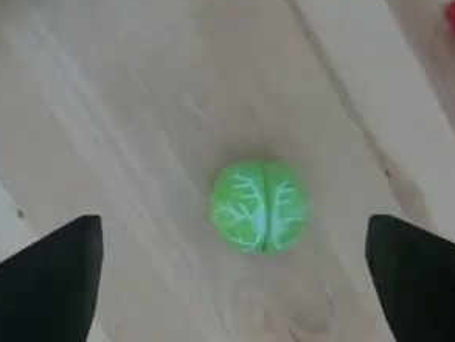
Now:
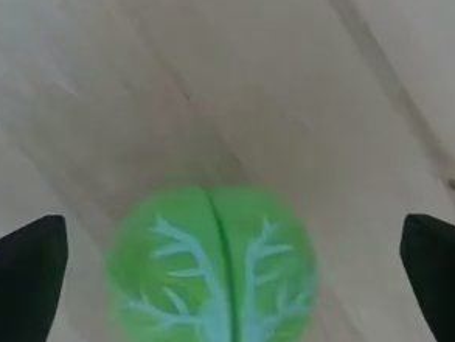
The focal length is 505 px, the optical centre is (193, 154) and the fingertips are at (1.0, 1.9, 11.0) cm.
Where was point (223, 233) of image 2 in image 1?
[266, 181]
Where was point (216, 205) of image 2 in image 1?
[264, 169]
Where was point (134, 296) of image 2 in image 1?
[224, 204]
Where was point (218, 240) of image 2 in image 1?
[263, 183]
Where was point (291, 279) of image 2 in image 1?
[295, 203]
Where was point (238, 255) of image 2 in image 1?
[272, 190]
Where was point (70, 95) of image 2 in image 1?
[195, 113]
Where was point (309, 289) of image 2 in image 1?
[304, 209]
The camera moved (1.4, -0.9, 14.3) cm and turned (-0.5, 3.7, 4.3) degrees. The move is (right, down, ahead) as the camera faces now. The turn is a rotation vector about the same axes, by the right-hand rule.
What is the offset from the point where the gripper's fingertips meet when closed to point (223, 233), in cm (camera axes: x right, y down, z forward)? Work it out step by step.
Same point in image 1: (266, 181)
Lens distortion: small
Corrected for the turn = (266, 181) rotated by (0.5, -3.7, -4.3) degrees = (235, 172)
Disparity in y = 172 − 233 = -61 px
Pixels from centre = 172 − 154 = 18 px
Depth = (focal length × move down − pixels from centre × move ahead) / disparity = (505 × (-0.9) − 18 × 14.3) / (-61) = (-454.5 − 257.4) / (-61) = -711.9 / (-61) = 11.7 cm
Right of the camera = (x − centre x) × depth / focal length = (223 − 193) × 11.7 / 505 = 0.7 cm
Down from the camera = (y − centre y) × depth / focal length = (233 − 154) × 11.7 / 505 = 1.8 cm
Offset = (right, down, depth) − fingertips = (0.7, 1.8, 11.7) − (1.0, 1.9, 11.0) = (-0.3, -0.1, 0.7) cm
Between the fingers? maybe
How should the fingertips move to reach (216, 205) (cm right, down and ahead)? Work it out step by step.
Same point in image 1: (264, 169)
Lens distortion: small
Corrected for the turn = (264, 169) rotated by (0.5, -3.7, -4.3) degrees = (232, 160)
Disparity in y = 160 − 205 = -45 px
Pixels from centre = 160 − 154 = 6 px
Depth = (focal length × move down − pixels from centre × move ahead) / disparity = (505 × (-0.9) − 6 × 14.3) / (-45) = (-454.5 − 85.8) / (-45) = -540.3 / (-45) = 12.0 cm
Right of the camera = (x − centre x) × depth / focal length = (216 − 193) × 12.0 / 505 = 0.5 cm
Down from the camera = (y − centre y) × depth / focal length = (205 − 154) × 12.0 / 505 = 1.2 cm
Offset = (right, down, depth) − fingertips = (0.5, 1.2, 12.0) − (1.0, 1.9, 11.0) = (-0.5, -0.7, 1.0) cm
Between the fingers? maybe
